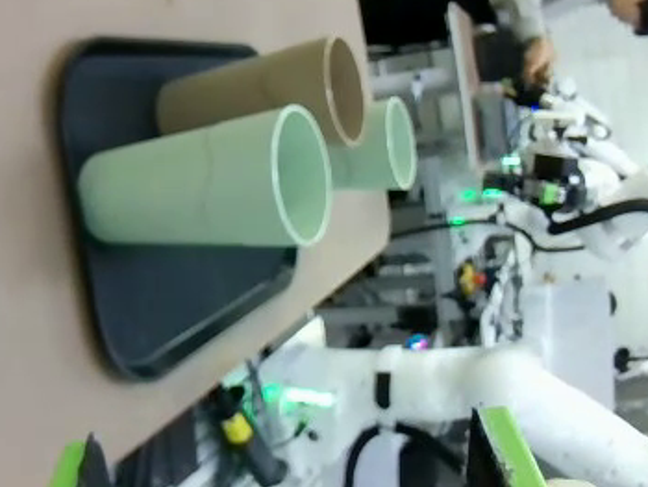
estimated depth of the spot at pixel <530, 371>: 90.2 cm
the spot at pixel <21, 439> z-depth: 38.6 cm
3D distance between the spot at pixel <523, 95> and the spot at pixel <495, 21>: 29.2 cm
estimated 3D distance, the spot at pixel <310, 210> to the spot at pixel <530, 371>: 57.8 cm
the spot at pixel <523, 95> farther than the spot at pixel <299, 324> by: 126.8 cm
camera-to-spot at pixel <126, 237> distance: 45.2 cm
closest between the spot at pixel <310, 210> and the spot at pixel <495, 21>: the spot at pixel <310, 210>
